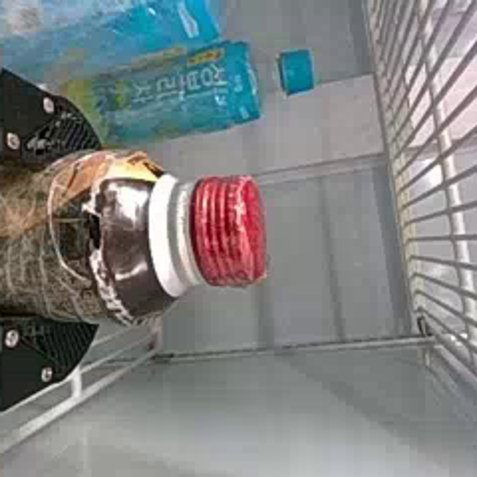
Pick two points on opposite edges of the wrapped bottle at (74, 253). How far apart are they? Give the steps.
Actual size ≈ 5.6 cm
Endpoints: (71, 320), (79, 152)
Size in pixels = √((79 - 71)² + (320 - 152)²) = 168 px
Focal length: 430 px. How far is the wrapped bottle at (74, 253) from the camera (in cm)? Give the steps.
Depth = focal length × actual size / size in pixels = 430 × 5.6 / 168 = 14.3 cm
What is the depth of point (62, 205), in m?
0.133
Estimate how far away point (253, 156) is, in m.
0.474
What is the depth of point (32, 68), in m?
0.222
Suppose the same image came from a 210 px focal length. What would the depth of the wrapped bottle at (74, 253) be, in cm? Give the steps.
Depth = focal length × actual size / size in pixels = 210 × 5.6 / 168 = 7.0 cm
